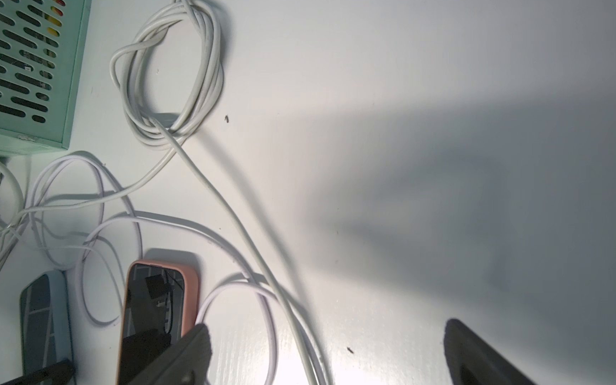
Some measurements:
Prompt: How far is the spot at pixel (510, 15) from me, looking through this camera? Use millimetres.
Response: 121 millimetres

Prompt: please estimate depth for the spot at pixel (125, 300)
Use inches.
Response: 8.3 inches

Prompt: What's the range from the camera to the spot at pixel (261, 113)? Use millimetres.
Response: 185 millimetres

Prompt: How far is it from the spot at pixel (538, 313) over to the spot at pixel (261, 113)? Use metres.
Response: 0.194 metres

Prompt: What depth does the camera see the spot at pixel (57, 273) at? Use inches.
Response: 10.9 inches

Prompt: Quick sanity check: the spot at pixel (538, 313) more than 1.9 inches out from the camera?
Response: yes

